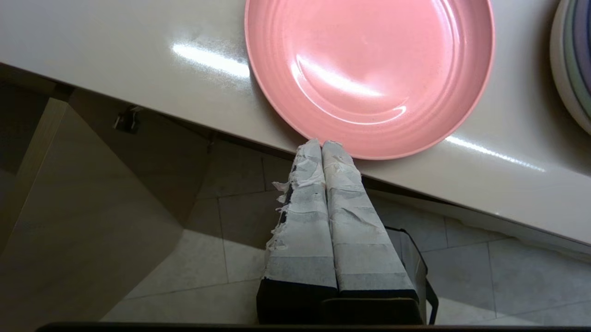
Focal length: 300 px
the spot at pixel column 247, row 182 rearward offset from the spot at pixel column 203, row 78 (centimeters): 94.5
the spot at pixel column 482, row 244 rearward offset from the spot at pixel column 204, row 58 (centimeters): 106.3
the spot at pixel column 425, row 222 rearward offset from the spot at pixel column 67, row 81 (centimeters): 103.2
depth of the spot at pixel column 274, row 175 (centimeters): 120.4
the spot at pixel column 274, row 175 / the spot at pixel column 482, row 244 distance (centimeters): 96.3
